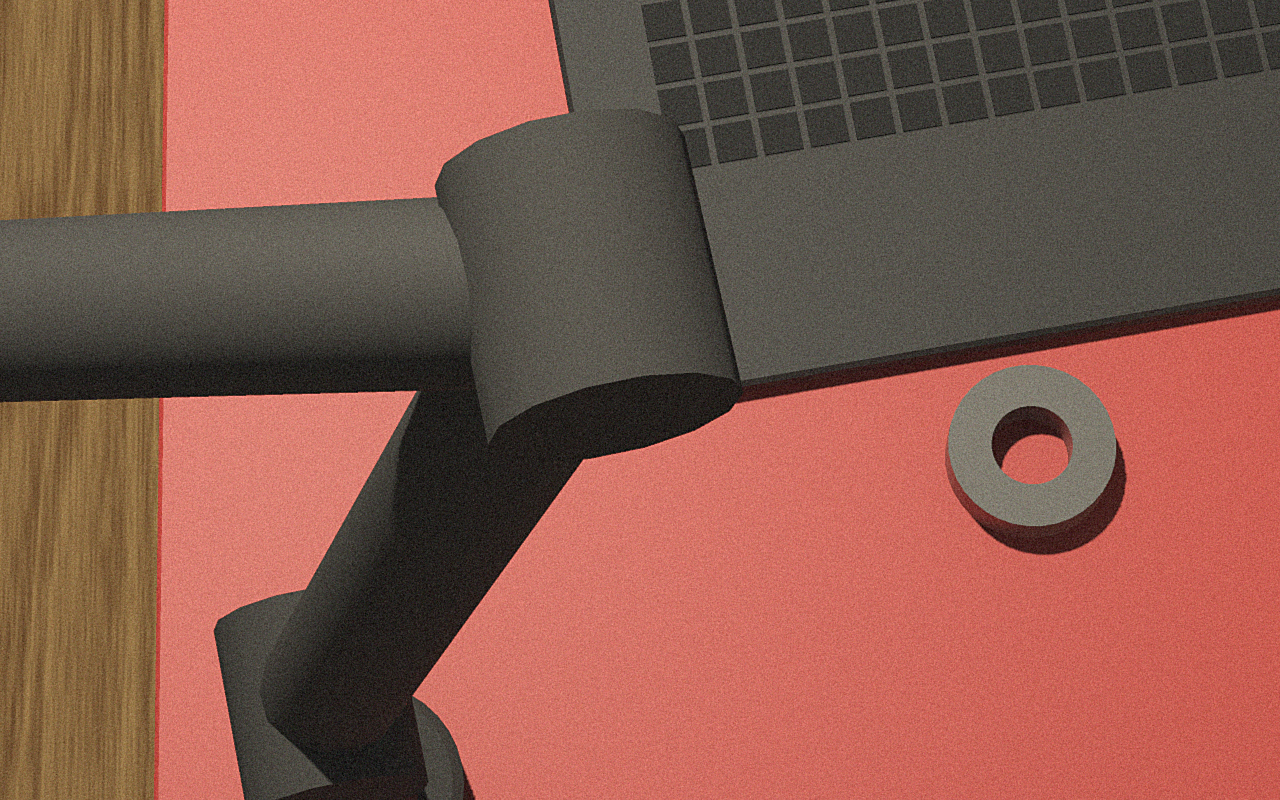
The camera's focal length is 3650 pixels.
Give an estimate of the distance between pixel (232, 653) and pixel (383, 423). [cm] Say it as you would aloud.
Twenty-four centimetres

Need the farther of pixel (232, 653) and pixel (917, 53) from the camera.
Pixel (917, 53)

Give me the depth of pixel (962, 128). [cm] Say it as you would aloud.
One hundred forty-eight centimetres

how far is pixel (917, 53) from pixel (962, 128) in real life
[cm] Say it as you would aloud.
Four centimetres

Say the depth of pixel (1023, 161). [cm] Say it as you would aloud.
One hundred forty-eight centimetres

If I drew a straight line from pixel (606, 647) to pixel (701, 115), how long would it be in cm? Say it as you would aloud.
Twenty-two centimetres

how far away is pixel (383, 423) from the camera in this shot
[cm] Say it as you would aloud.
One hundred forty-six centimetres

depth of pixel (606, 647)
[cm] Say it as you would aloud.
One hundred forty-three centimetres

